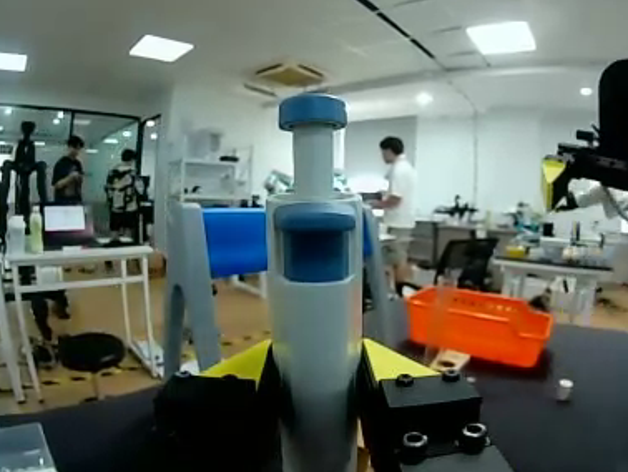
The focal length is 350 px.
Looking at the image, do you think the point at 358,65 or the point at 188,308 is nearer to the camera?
the point at 188,308

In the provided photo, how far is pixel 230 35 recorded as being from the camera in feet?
10.120

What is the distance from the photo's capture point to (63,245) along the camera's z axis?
5.098ft

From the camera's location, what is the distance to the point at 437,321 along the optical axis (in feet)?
2.043

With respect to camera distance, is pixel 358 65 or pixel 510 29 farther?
pixel 358 65

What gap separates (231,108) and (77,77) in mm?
2487

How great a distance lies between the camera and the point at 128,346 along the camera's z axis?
208.7 centimetres

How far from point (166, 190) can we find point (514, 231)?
4.616 m

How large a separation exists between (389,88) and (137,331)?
4.078 meters

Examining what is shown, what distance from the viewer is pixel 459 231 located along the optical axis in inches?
156.80

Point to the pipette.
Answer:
(314, 278)

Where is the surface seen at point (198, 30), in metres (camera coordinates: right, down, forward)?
(-1.155, -2.016, 2.936)

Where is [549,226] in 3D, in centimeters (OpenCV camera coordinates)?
(168.3, -3.7, 212.9)

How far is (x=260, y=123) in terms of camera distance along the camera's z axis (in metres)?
5.520

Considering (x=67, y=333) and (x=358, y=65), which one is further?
(x=358, y=65)

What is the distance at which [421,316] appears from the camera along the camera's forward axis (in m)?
0.655

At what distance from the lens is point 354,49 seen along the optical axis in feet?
11.095

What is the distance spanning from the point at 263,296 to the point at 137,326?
1373mm
